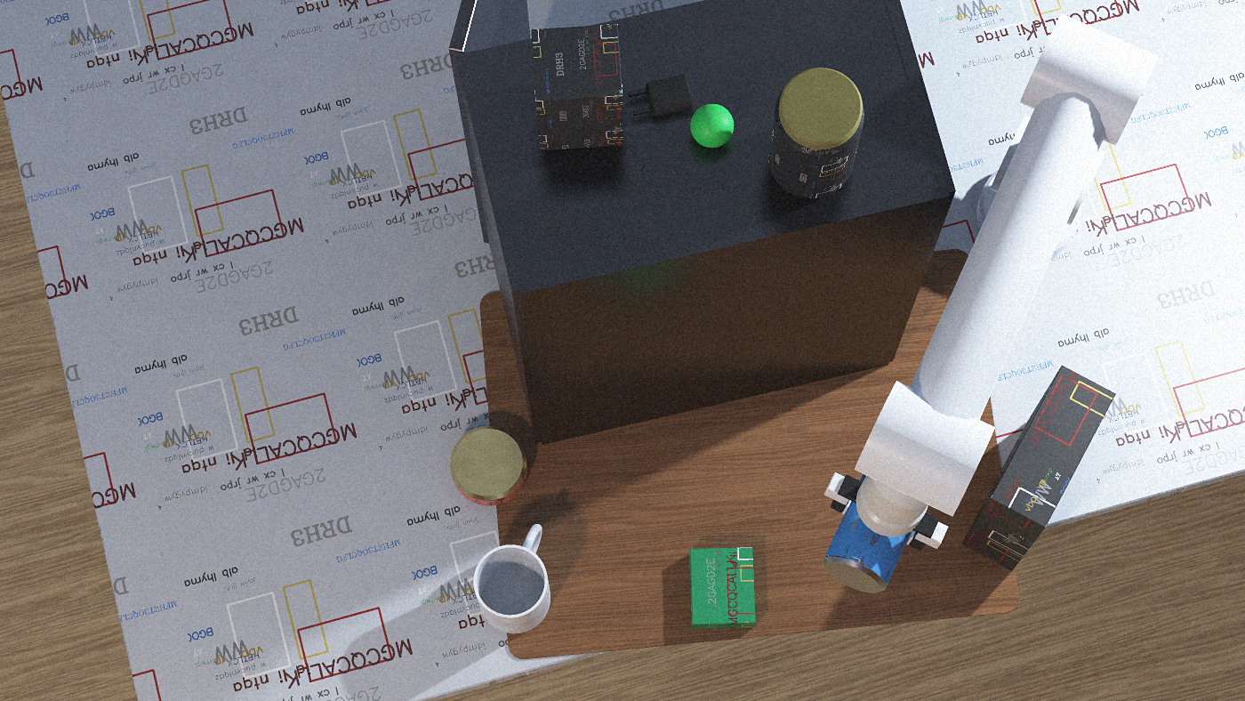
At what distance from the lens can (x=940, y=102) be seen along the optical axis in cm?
285.1

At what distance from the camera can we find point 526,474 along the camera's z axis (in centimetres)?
270.7

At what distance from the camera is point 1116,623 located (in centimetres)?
358.2

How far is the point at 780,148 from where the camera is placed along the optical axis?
2.14 metres

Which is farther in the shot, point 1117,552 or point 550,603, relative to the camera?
point 1117,552

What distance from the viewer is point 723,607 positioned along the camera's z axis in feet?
8.70

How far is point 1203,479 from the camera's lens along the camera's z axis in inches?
107.17

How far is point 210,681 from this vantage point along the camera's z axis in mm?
2663

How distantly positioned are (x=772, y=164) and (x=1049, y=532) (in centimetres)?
156.8

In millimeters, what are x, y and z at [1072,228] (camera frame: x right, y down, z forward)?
(514, -139, 2770)

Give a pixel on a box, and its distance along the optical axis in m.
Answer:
(722, 588), 2.658 m

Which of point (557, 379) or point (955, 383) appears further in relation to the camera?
point (557, 379)

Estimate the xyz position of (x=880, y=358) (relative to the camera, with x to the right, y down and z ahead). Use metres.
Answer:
(0.290, 0.009, 2.724)

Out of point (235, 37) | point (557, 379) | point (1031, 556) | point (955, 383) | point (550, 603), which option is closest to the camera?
point (955, 383)

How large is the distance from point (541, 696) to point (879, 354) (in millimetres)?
1068

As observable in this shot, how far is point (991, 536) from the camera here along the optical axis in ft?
8.56

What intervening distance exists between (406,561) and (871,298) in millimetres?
612

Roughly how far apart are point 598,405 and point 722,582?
0.24 meters
